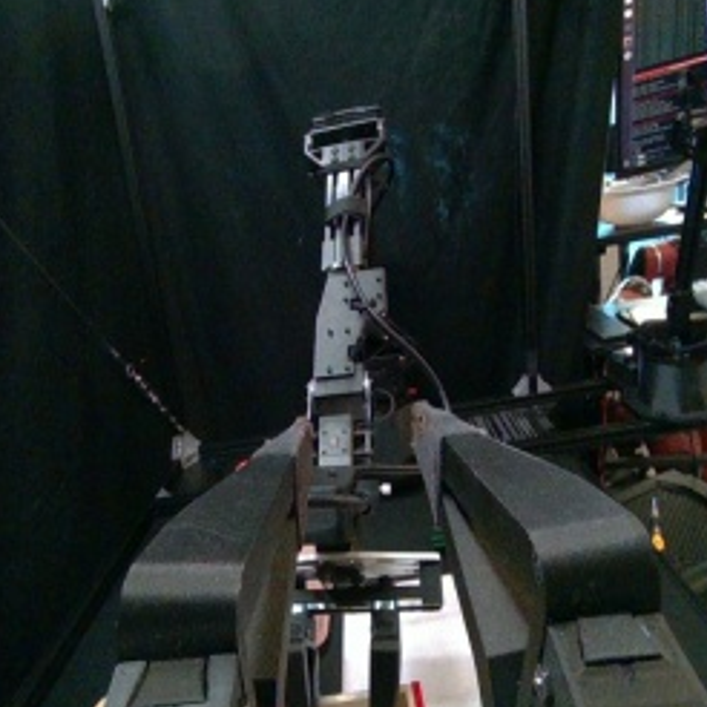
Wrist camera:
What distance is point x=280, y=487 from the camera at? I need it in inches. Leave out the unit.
4
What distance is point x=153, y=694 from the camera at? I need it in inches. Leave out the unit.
3
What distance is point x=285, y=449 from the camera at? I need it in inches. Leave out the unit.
5
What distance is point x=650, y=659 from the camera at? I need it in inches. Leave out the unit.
3
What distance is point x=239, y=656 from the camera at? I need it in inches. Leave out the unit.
3
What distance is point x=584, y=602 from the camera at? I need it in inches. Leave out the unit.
3
